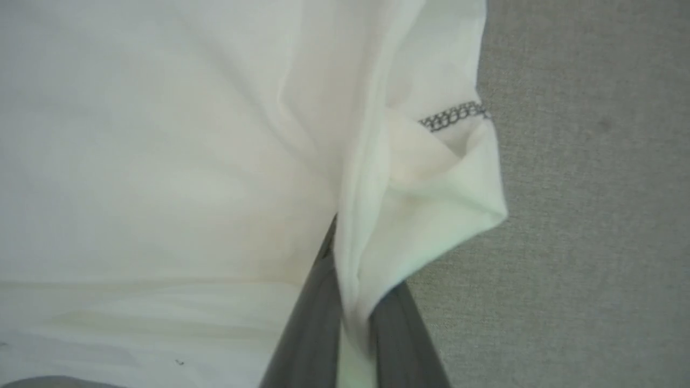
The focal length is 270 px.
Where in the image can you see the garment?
(161, 134)

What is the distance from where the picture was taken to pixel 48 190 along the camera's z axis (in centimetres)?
11.9
